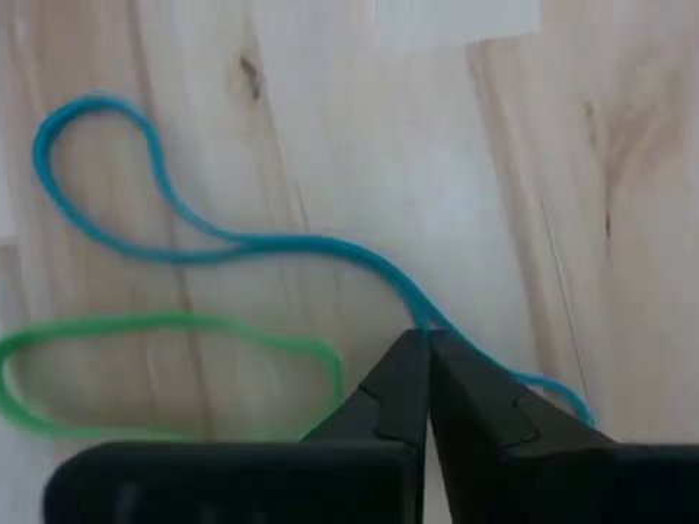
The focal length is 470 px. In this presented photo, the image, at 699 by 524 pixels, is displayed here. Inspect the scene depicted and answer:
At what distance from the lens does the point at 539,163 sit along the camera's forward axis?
0.102 m

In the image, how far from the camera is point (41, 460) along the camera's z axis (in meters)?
0.099

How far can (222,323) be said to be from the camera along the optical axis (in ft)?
0.329

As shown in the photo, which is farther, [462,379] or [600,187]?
[600,187]

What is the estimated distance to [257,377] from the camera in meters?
0.100

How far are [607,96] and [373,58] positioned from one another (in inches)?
2.09

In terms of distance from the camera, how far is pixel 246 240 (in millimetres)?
101

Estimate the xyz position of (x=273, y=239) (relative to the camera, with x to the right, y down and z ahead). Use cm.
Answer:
(-1.6, -0.5, 10.1)

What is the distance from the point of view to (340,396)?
99 millimetres

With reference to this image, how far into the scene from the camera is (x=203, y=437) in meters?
0.099

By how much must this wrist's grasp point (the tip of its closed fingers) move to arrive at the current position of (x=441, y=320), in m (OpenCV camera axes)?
(0.002, -0.007, -0.008)

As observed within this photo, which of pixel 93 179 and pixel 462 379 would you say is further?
pixel 93 179

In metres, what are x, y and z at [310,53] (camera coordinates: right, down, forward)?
(-0.008, -0.045, 0.103)

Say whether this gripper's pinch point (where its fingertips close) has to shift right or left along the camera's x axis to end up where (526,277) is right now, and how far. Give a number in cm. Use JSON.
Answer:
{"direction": "right", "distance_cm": 2.0}

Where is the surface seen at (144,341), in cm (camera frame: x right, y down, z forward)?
(-4.2, 1.6, 10.0)

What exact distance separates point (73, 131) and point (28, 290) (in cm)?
3.4

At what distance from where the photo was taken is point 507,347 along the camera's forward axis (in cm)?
10.0

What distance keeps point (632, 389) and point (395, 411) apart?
65mm

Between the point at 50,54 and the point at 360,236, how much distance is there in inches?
2.96

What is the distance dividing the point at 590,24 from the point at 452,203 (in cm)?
5.2

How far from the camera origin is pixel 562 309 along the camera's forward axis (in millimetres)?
100

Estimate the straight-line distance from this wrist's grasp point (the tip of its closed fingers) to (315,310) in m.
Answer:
0.028

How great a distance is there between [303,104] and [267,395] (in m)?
0.062

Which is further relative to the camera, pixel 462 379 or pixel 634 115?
pixel 634 115

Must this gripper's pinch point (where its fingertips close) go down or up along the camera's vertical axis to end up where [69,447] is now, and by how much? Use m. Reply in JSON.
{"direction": "down", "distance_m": 0.018}
